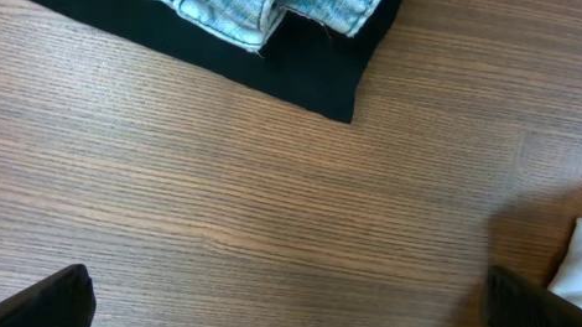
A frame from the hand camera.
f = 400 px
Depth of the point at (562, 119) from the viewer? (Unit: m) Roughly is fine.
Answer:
Roughly 0.23 m from the viewpoint.
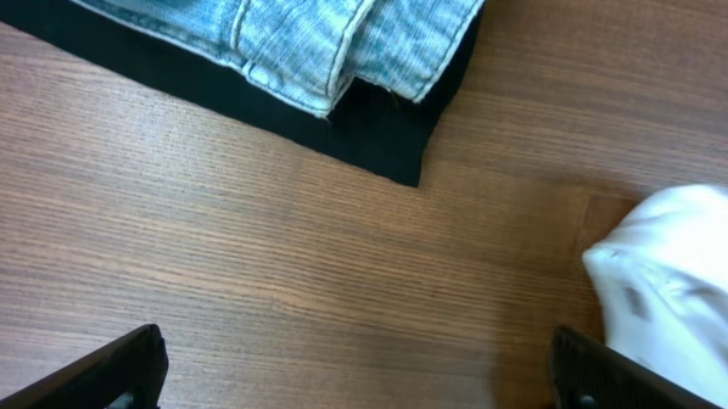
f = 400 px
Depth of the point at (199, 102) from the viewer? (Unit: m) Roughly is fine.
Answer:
Roughly 0.20 m from the viewpoint.
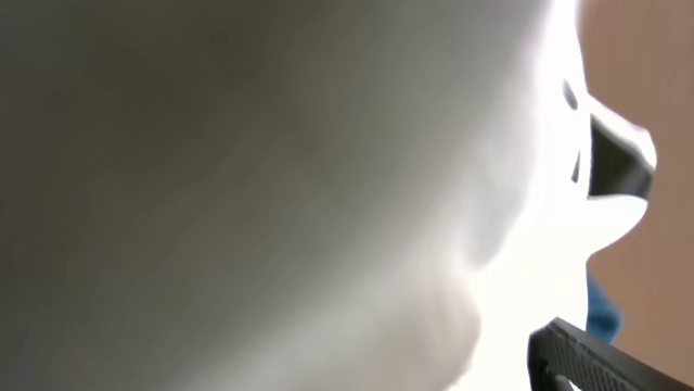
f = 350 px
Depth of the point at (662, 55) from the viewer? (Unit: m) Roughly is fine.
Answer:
Roughly 0.17 m from the viewpoint.
